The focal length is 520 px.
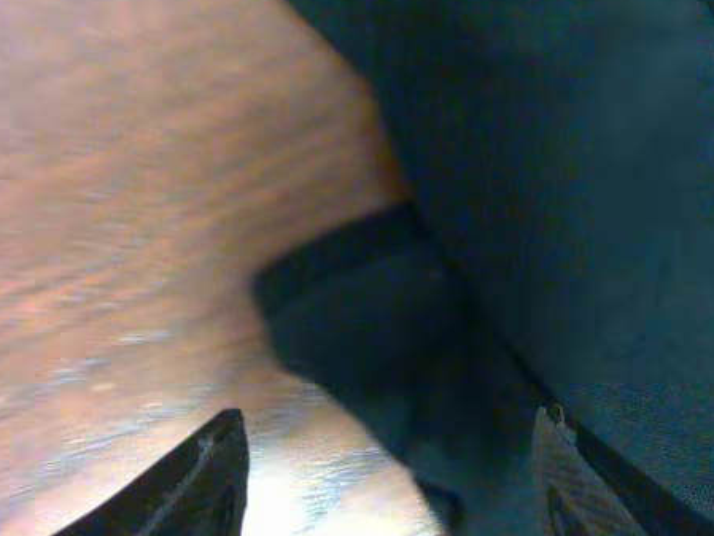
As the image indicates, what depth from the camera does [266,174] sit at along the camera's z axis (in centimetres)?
13.9

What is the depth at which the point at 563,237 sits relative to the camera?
141mm

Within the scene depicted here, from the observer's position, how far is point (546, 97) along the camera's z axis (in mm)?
143

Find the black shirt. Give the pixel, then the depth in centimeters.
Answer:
[646, 215], 14.2 centimeters

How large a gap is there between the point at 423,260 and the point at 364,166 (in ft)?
0.099

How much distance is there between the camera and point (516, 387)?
0.138 metres

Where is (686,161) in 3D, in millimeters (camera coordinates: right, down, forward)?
(96, -31, 144)

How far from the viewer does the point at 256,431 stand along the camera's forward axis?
13.5cm

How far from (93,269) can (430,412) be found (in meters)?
0.094

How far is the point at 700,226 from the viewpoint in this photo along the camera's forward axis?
143 millimetres

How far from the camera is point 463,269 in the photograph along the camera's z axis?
140 mm

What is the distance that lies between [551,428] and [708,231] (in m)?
0.098

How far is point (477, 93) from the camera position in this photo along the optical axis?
0.142 meters

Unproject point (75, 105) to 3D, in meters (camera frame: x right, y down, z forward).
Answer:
(-0.073, -0.042, 0.138)

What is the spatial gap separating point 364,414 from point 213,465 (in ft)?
0.199
